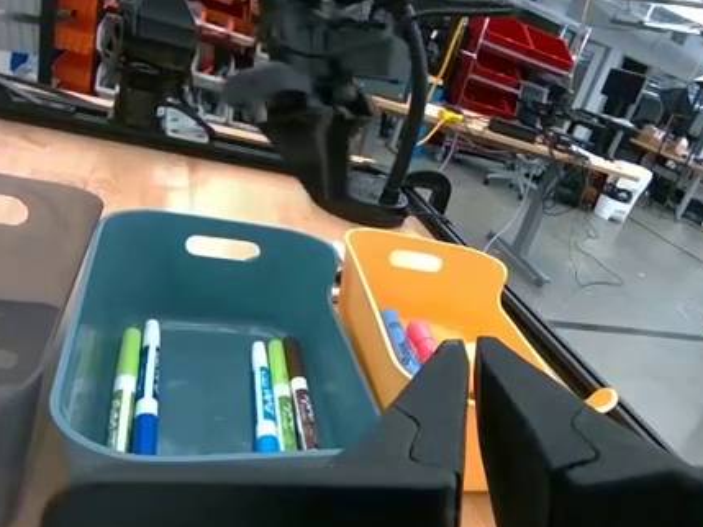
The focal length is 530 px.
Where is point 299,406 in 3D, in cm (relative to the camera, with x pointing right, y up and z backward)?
(-3.0, -8.6, -32.0)

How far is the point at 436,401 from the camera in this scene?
7.3 centimetres

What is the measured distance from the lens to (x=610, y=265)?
12.147 feet

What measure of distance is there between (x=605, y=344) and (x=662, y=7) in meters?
3.89

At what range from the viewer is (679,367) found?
259.0 cm

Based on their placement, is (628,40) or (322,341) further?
(628,40)

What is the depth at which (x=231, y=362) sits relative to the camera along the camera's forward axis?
14.05 inches

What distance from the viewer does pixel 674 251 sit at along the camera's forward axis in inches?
176.19

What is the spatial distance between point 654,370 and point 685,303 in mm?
1262

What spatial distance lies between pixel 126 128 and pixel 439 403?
2.315ft

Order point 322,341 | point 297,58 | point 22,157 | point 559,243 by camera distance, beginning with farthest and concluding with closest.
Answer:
1. point 559,243
2. point 22,157
3. point 297,58
4. point 322,341

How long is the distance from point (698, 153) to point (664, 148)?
1.229ft

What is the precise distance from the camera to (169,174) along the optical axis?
2.100ft

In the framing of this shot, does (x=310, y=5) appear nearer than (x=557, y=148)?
Yes

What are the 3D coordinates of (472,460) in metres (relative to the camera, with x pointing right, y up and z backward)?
(0.067, -0.109, -0.285)

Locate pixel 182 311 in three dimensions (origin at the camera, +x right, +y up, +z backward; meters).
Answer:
(-0.114, -0.033, -0.376)

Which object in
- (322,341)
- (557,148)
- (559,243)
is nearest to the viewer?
(322,341)

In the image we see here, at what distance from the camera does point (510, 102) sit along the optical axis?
3389 mm

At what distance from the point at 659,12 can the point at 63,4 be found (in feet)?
16.16

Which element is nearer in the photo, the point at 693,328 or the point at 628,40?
the point at 693,328

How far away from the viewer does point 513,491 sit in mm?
74

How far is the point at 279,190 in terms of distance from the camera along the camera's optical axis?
0.69m

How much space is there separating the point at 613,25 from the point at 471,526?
5653 millimetres
